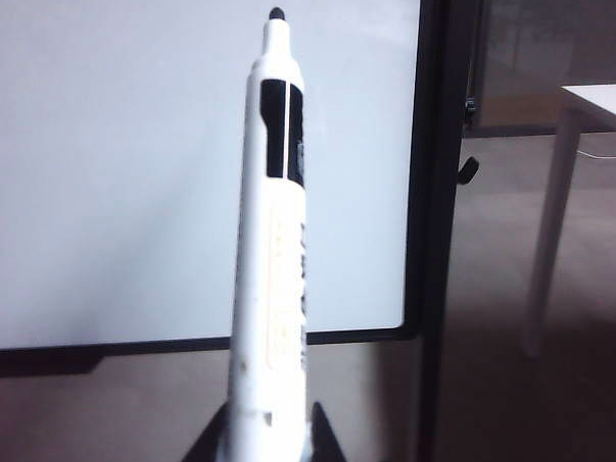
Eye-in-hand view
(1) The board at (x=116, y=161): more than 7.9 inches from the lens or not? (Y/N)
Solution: Y
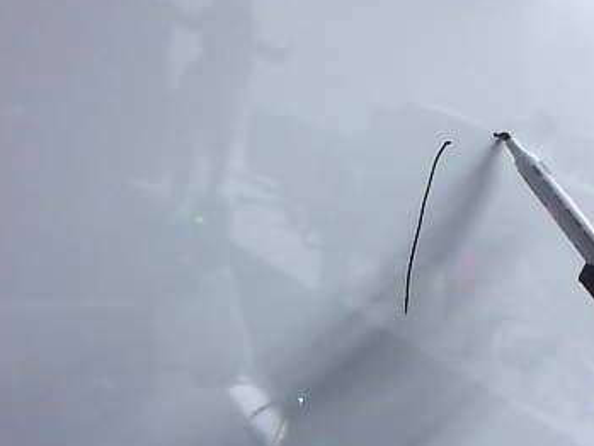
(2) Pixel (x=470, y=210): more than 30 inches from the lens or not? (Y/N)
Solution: N
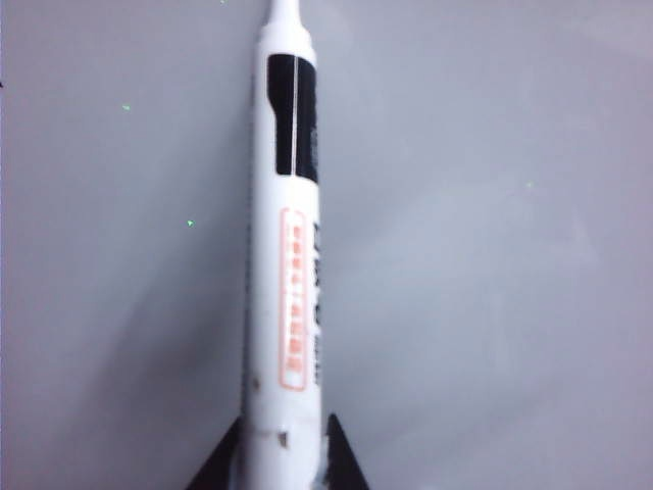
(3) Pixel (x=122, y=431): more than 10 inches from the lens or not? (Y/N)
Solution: N
